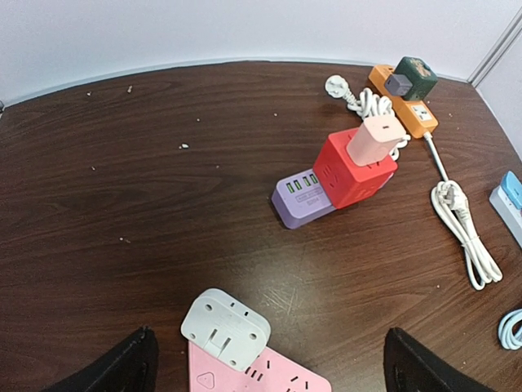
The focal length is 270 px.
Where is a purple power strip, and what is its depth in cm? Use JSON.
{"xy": [299, 199], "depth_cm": 29.6}
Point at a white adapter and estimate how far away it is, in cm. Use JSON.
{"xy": [223, 327], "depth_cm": 19.5}
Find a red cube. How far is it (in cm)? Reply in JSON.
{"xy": [348, 183], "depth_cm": 25.6}
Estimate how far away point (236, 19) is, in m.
0.377
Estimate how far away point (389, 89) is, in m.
0.385
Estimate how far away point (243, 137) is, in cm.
36.0
